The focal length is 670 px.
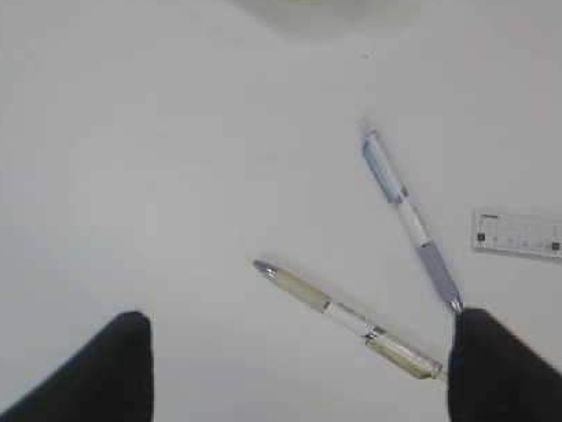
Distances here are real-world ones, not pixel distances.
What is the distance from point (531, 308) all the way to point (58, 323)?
31.4 centimetres

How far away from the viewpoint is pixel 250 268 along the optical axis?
0.45 meters

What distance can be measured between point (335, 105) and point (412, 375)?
19.0 centimetres

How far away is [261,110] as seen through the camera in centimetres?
46.7

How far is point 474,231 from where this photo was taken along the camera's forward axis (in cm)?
46.8

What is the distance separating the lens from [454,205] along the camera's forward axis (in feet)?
1.54

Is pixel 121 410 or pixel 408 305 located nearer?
pixel 121 410

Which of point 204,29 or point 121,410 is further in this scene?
point 204,29

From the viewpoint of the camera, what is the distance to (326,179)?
46.5 centimetres

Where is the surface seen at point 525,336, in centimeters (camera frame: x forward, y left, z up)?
(46.3, -16.6, -8.4)

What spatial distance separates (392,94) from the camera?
475 millimetres

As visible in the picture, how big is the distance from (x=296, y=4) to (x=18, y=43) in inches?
7.60

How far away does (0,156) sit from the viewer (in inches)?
17.81

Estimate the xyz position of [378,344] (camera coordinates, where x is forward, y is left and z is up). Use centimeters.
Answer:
(44.6, -6.4, -8.7)

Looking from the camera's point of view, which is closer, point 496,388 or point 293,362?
point 496,388

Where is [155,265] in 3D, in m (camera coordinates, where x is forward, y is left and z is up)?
(0.450, 0.083, -0.036)

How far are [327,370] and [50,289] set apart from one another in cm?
18.8

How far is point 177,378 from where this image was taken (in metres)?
0.44

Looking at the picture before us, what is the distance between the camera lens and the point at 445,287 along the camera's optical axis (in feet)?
1.49

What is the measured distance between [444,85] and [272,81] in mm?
123

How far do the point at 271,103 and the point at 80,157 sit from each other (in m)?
0.13
